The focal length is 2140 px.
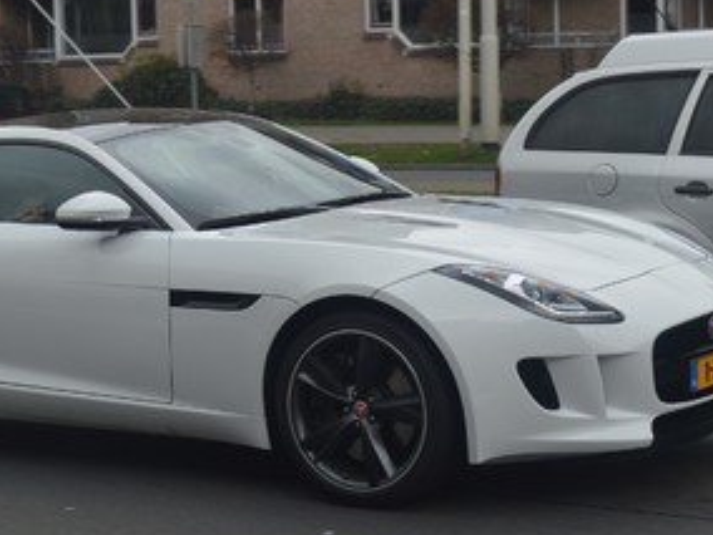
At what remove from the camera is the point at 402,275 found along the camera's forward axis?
7811mm

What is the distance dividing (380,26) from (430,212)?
135 ft

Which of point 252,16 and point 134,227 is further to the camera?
point 252,16

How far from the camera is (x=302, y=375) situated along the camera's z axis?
7967 mm

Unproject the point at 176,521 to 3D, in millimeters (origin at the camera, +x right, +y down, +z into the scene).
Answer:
(-668, 944, 7947)

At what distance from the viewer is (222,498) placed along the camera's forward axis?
27.3 ft

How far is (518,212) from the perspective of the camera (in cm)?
890

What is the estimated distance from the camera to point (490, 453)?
7644 millimetres

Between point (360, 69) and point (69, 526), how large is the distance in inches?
1665

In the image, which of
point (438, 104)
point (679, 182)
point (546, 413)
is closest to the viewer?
point (546, 413)

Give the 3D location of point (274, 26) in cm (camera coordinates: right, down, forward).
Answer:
(-194, -574, 5109)

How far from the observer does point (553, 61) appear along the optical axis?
47567 millimetres

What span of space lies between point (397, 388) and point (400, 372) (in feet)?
0.20

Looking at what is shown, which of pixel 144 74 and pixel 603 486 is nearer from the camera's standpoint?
pixel 603 486

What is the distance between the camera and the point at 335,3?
50.0m

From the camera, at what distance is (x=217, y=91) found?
5178 centimetres

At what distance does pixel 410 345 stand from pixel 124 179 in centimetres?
164

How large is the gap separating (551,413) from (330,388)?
0.84 meters

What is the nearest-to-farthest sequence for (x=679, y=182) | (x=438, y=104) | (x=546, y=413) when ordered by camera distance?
(x=546, y=413) < (x=679, y=182) < (x=438, y=104)

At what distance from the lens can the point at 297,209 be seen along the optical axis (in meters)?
8.85

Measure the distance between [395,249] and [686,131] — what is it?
13.4 ft

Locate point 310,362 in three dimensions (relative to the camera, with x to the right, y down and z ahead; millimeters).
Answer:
(-172, 354, 7950)

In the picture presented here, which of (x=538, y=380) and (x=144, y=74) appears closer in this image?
(x=538, y=380)
